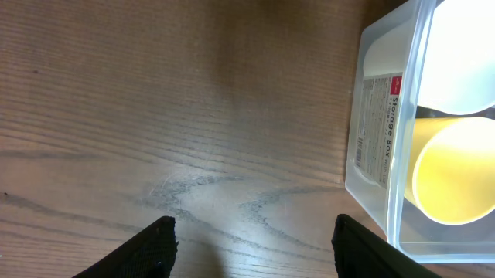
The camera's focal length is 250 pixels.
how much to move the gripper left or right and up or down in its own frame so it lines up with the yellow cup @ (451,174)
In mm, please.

Right: 161 millimetres, down: 40 millimetres.

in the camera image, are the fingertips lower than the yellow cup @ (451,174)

Yes.

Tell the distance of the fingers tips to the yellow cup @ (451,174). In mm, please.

192 millimetres.

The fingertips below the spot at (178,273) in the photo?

No.

